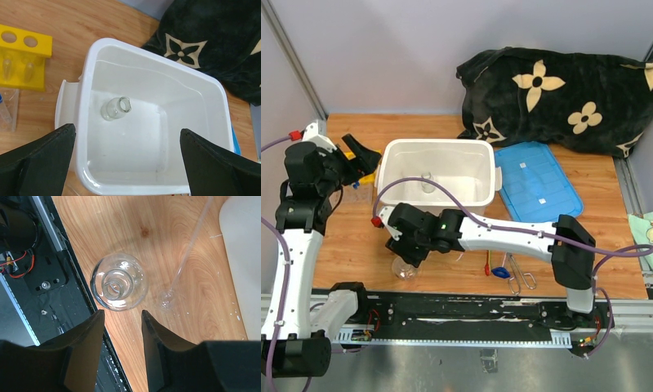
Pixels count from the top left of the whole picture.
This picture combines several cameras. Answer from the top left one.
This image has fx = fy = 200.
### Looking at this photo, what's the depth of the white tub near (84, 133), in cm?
25.0

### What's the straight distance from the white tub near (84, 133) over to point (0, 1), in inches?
14.4

